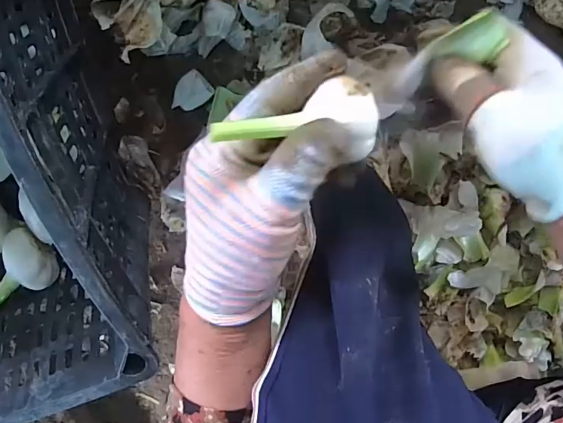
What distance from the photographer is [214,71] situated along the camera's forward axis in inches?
17.04

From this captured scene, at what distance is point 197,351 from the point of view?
0.278 meters

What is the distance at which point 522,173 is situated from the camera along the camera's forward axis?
0.238 meters

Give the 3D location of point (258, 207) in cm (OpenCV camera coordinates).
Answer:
(-1.1, -0.2, 22.8)

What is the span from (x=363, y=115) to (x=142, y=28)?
0.242 meters

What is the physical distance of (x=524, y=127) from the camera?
22.6 cm

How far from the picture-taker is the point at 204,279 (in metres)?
0.259

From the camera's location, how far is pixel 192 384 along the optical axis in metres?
0.288

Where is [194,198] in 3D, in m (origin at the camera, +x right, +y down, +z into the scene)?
(-0.046, -0.007, 0.243)

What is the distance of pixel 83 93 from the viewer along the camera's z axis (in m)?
0.402

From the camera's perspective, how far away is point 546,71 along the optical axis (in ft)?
0.735

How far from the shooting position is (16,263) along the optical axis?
0.386 meters

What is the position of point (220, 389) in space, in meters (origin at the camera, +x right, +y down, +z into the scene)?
(-0.044, 0.113, 0.283)
